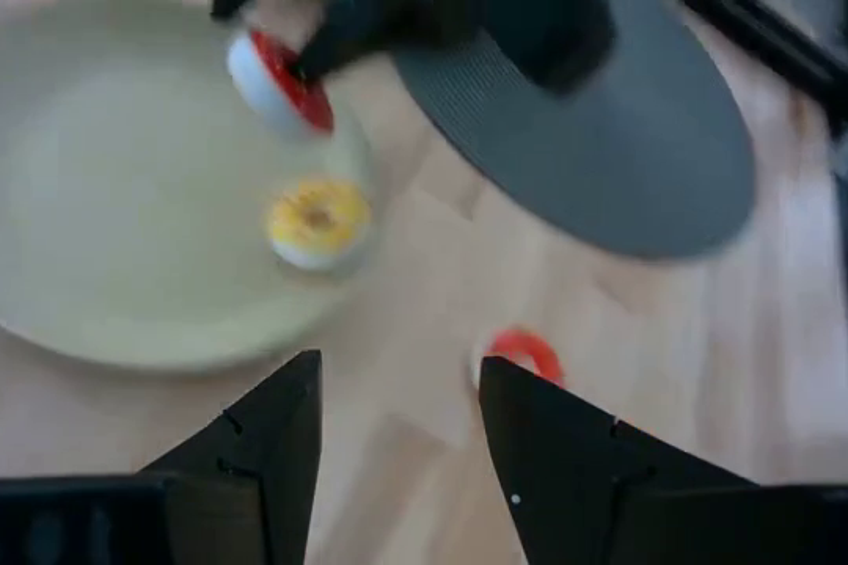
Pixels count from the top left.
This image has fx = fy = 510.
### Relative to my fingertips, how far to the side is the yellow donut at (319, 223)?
Left: 1.2 inches

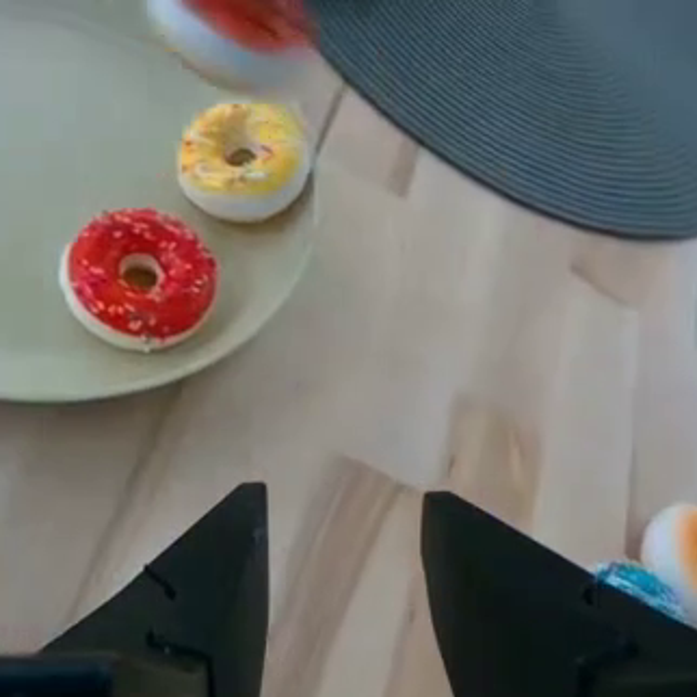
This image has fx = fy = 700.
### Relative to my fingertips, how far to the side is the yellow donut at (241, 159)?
Left: 1.2 inches

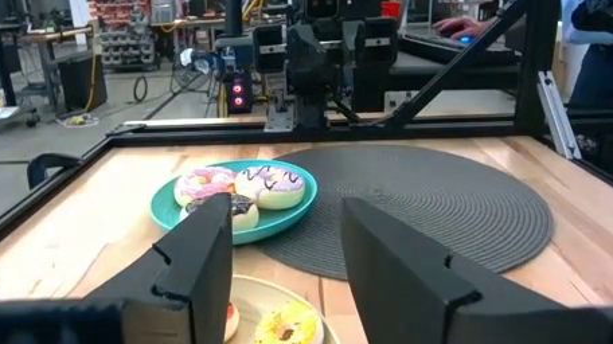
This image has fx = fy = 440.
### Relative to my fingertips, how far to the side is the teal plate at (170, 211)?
Left: 4.0 inches

